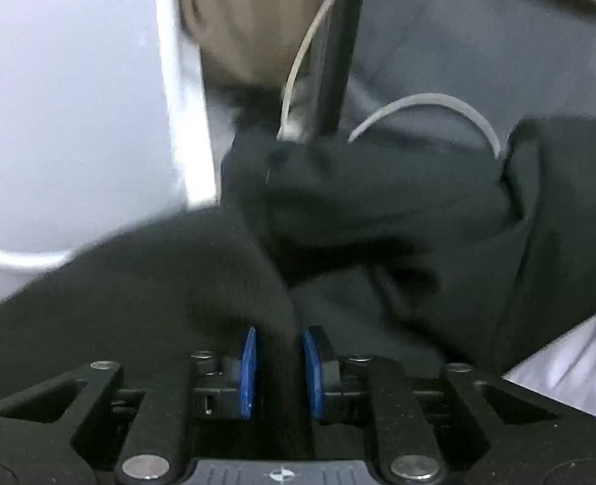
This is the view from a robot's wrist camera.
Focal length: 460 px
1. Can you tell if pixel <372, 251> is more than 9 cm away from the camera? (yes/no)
yes
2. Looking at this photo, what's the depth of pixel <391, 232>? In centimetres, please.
Depth: 18.4 cm.
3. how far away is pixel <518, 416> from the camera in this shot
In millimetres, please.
Depth: 73 mm.
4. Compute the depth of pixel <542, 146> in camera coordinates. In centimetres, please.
It's roughly 21.6 cm from the lens.
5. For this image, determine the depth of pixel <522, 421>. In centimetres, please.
The depth is 7.2 cm.
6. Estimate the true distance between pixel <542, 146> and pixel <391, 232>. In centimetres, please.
Roughly 10.9 cm in a straight line.
